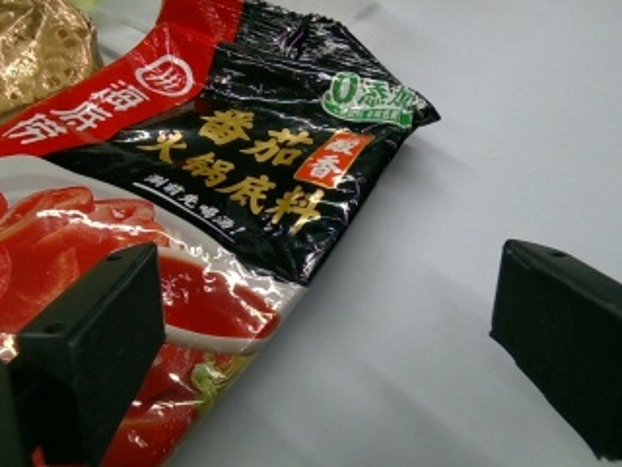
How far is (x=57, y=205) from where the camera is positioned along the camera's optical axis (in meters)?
0.123

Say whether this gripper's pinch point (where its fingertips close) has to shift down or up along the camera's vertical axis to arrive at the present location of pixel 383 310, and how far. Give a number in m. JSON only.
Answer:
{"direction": "down", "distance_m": 0.020}

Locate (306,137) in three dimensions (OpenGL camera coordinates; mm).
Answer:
(-2, 38, -166)

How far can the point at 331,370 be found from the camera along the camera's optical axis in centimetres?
13.2

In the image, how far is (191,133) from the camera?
6.56 inches

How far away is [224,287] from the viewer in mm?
118

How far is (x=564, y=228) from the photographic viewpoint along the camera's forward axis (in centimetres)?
16.7

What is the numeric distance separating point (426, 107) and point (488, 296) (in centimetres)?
7.3

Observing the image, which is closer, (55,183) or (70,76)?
(55,183)

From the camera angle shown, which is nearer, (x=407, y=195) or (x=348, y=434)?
(x=348, y=434)

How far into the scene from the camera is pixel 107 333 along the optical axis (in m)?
0.065

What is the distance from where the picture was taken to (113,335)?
67mm

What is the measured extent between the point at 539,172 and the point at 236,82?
0.138 meters

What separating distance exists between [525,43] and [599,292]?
0.759 ft

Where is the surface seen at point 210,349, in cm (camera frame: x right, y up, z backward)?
(-2.6, -3.0, -10.8)

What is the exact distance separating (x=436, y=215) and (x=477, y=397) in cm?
7.2

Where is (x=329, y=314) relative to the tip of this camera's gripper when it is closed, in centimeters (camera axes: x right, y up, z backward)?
(0.3, -2.1, -3.2)

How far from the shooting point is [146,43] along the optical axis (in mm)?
199

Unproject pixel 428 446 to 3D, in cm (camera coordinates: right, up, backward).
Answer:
(3.3, -5.9, -11.9)

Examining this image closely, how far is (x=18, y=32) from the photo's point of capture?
0.705 ft

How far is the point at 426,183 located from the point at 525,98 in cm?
8.5

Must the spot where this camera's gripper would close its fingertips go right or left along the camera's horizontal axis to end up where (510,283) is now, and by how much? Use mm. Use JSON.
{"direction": "right", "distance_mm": 39}

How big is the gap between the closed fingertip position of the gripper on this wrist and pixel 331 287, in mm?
40

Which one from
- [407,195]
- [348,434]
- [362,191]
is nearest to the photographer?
[348,434]

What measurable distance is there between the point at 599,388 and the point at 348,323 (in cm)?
7.9

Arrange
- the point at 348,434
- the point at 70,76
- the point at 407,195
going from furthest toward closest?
the point at 70,76 → the point at 407,195 → the point at 348,434

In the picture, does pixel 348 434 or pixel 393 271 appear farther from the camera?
pixel 393 271
